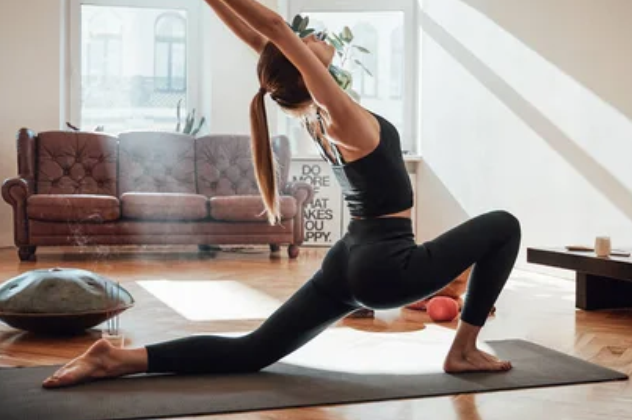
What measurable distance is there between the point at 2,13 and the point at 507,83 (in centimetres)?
402

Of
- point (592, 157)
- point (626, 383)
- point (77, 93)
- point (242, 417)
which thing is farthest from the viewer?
point (77, 93)

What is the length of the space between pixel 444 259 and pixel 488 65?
406 cm

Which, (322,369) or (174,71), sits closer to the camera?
(322,369)

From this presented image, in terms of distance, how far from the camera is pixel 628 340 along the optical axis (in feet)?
10.4

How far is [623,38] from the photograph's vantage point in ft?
15.4

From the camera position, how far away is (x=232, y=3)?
1813mm

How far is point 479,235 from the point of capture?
230 cm

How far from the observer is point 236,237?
6.18 m

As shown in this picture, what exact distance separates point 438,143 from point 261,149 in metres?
4.75

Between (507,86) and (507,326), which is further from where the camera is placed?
(507,86)

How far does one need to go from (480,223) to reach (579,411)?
55 centimetres

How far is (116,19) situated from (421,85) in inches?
108

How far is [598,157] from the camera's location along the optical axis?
493 centimetres

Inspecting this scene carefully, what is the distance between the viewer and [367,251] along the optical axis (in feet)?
7.17

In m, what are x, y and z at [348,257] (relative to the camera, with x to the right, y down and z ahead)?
(0.09, 0.13, 2.22)

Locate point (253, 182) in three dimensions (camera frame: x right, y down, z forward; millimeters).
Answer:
(-502, -220, 6748)

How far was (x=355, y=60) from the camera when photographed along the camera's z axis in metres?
7.54

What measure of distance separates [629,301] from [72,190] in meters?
4.10

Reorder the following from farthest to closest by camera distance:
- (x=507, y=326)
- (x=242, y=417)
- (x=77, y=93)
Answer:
(x=77, y=93) > (x=507, y=326) > (x=242, y=417)

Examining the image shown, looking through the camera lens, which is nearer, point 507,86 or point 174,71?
point 507,86

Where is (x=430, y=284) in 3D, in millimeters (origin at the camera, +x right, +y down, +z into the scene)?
(298, 194, 2199)

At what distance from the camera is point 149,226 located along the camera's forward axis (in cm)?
599
